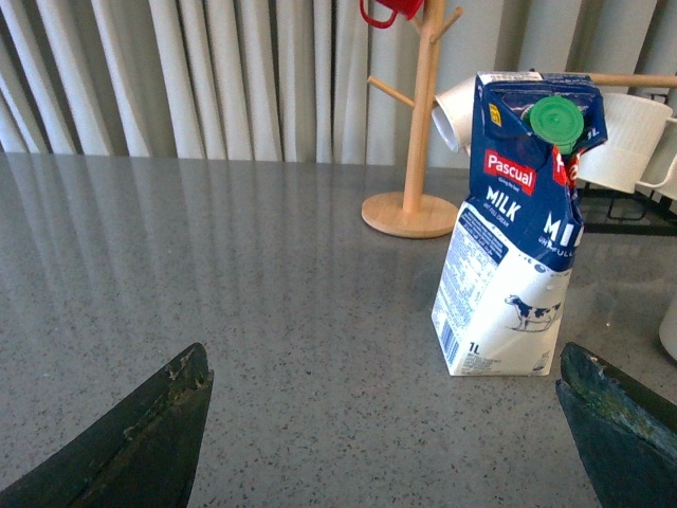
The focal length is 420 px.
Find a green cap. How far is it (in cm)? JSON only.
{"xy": [555, 119], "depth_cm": 22.5}
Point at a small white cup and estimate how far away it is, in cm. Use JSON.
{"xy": [615, 164], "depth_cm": 46.9}
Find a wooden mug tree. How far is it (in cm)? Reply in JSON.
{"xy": [409, 214], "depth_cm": 53.1}
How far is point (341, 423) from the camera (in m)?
0.26
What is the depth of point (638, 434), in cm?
7.5
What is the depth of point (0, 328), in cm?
33.4
